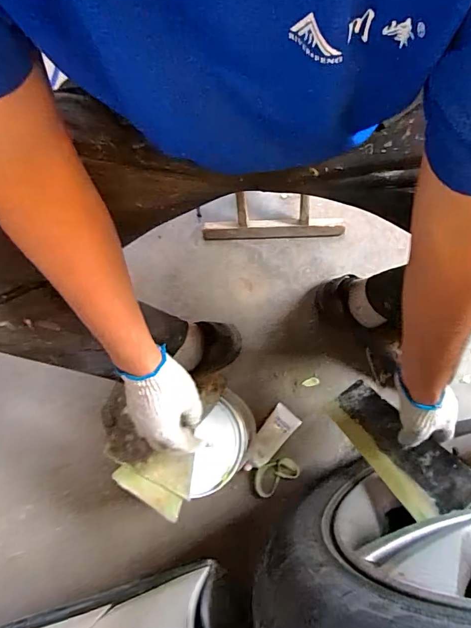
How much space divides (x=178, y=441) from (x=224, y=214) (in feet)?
1.541

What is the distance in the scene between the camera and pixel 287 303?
0.788 m

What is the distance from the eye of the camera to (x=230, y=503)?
2.452ft

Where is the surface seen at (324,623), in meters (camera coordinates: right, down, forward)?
(0.066, 0.222, 0.298)

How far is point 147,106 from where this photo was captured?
30.3 cm

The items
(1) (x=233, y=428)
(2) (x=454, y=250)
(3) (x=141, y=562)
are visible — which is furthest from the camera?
(3) (x=141, y=562)

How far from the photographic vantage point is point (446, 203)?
288mm

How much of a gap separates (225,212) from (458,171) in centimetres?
59.2

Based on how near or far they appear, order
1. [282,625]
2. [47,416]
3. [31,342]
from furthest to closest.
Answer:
1. [47,416]
2. [31,342]
3. [282,625]

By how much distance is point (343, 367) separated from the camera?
748 mm

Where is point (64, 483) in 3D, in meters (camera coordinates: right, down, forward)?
(-0.306, 0.304, 0.777)

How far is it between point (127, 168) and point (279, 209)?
45.2 centimetres

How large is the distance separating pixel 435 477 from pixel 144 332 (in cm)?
40.1

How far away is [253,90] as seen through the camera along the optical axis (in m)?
0.278

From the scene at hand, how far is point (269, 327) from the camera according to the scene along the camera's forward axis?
78.7cm

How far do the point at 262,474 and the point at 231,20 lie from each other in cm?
70.0

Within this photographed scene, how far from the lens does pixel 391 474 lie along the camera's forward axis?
0.531m

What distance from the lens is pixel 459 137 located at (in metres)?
0.224

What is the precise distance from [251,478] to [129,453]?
0.243 meters

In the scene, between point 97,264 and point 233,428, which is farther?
point 233,428

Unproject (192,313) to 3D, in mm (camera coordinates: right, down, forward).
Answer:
(-82, -4, 814)

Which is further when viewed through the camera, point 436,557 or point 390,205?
point 390,205
